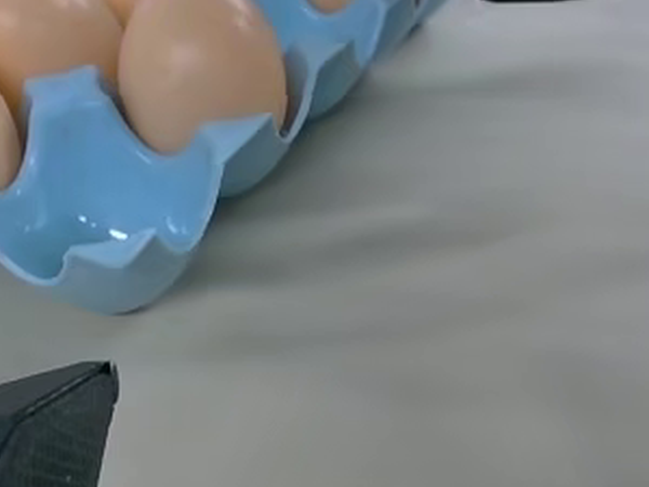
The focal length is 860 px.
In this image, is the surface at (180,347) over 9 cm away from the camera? yes
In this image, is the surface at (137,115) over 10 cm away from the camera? yes
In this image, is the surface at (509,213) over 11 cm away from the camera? yes
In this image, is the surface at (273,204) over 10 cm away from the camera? yes
